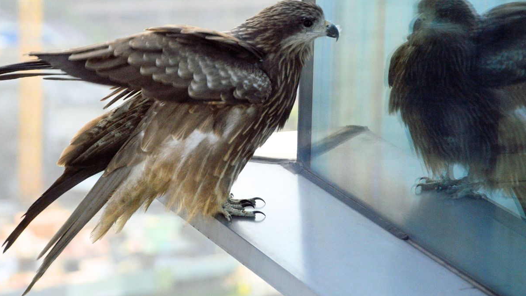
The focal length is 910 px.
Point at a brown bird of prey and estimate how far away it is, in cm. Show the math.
Location: (176, 114)
Opposite edges: (7, 239), (329, 22)
Apparent size = sqrt((329 - 7)^2 + (239 - 22)^2) = 388 px
True size: about 50.0 cm
Distance = focal length * true size / apparent size = 910 * 50.0 / 388 = 117.3 cm
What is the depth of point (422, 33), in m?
1.126
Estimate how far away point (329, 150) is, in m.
1.338
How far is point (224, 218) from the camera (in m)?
1.237
